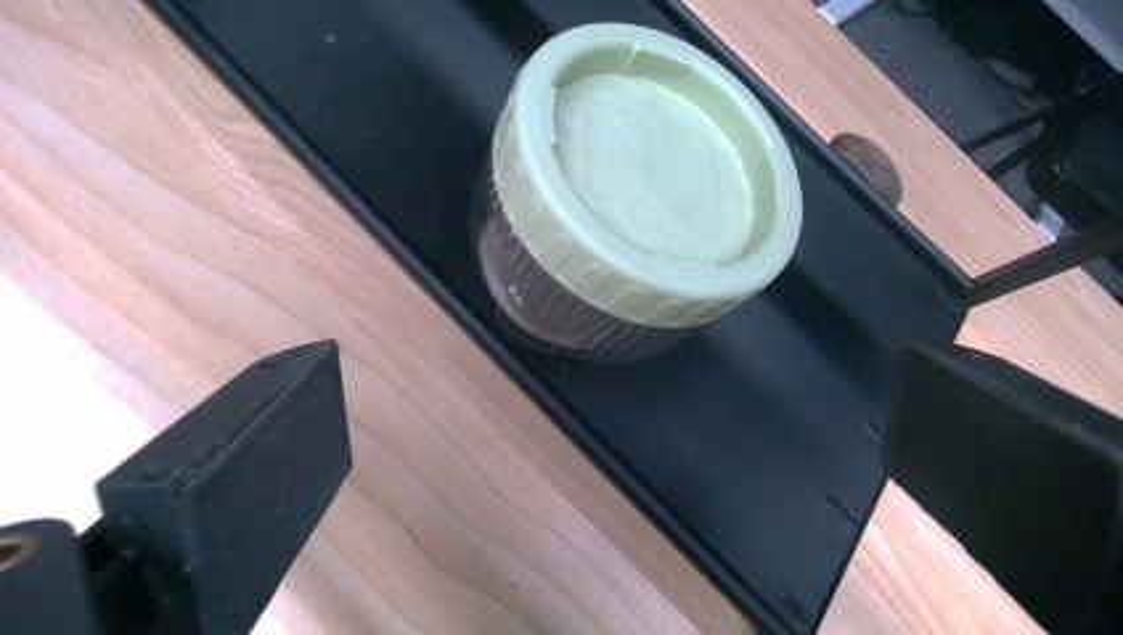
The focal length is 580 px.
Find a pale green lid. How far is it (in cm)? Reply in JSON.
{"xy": [644, 170], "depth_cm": 14.6}
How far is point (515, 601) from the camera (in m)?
0.17
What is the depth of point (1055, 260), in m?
0.24
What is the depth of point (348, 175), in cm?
18.8
